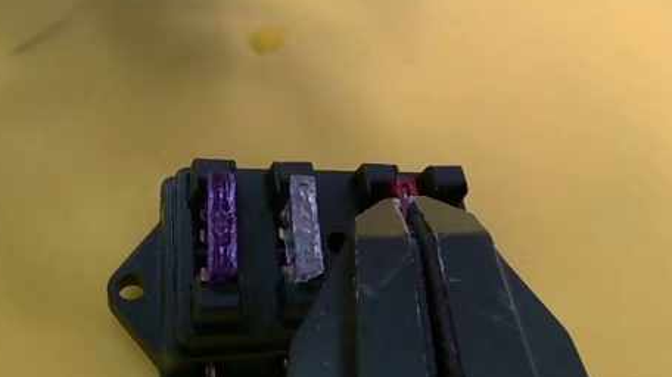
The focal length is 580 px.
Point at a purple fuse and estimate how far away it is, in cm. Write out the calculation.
Pixel: (223, 224)
Edges: (220, 172), (222, 283)
Size in pixels = √((222 − 220)² + (283 − 172)²) = 111 px
Physical size ≈ 2.1 cm
Depth = focal length × physical size / size in pixels = 580 × 2.1 / 111 = 11.0 cm
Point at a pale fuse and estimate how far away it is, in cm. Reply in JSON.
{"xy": [304, 224], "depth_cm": 10.7}
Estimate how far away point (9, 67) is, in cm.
14.4
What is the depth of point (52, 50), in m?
0.149
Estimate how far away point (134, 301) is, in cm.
11.2
